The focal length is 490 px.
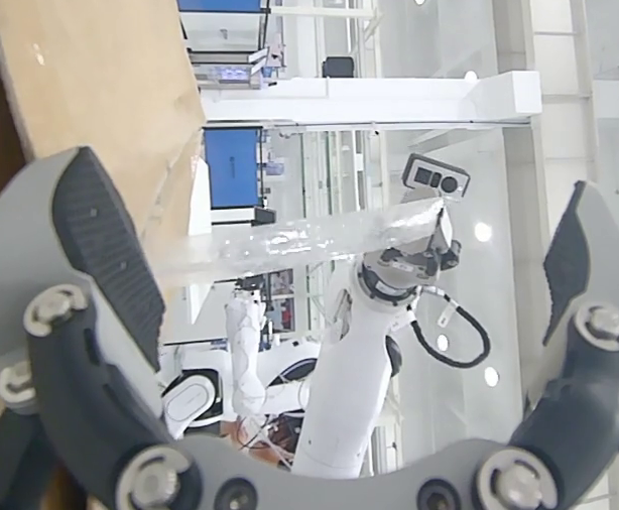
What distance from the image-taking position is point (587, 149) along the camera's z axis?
15.279 ft

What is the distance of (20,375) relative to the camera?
0.285 ft

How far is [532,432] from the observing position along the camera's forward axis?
0.071 m

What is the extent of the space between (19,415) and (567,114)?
212.24 inches

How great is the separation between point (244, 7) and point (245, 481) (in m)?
5.124

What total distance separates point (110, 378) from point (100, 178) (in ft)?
0.146

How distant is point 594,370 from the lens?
7.6 cm

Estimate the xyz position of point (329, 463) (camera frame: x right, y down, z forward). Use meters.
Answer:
(0.023, 0.229, 0.582)

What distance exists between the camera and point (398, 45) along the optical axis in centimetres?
619.5

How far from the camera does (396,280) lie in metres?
0.477

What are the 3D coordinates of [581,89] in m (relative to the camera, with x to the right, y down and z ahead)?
(2.733, -1.633, 4.461)

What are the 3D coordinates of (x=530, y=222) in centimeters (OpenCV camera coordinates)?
(243.5, -34.4, 519.2)

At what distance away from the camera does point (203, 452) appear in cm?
6.9

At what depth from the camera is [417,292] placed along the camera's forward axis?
50.8cm

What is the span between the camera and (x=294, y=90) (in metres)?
5.573
